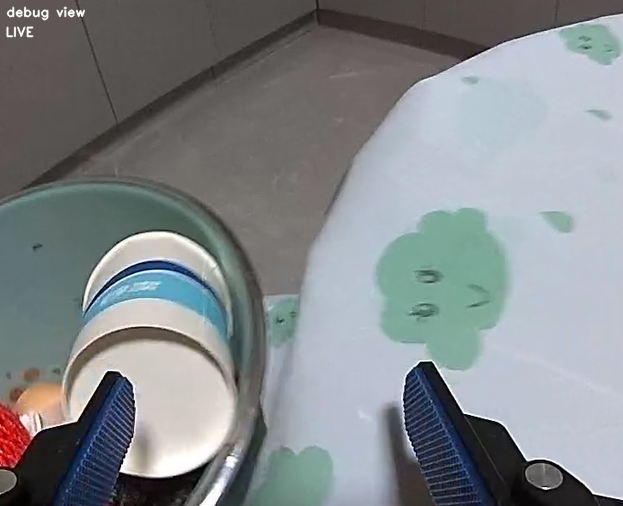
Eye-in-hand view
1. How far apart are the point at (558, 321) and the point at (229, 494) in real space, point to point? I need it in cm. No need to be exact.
12
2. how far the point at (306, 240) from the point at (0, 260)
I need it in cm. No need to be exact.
82
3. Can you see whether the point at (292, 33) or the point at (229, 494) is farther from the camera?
point at (292, 33)
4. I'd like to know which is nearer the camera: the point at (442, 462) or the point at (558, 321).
point at (442, 462)
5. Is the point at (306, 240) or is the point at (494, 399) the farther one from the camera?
point at (306, 240)
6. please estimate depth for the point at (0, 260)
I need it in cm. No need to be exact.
26
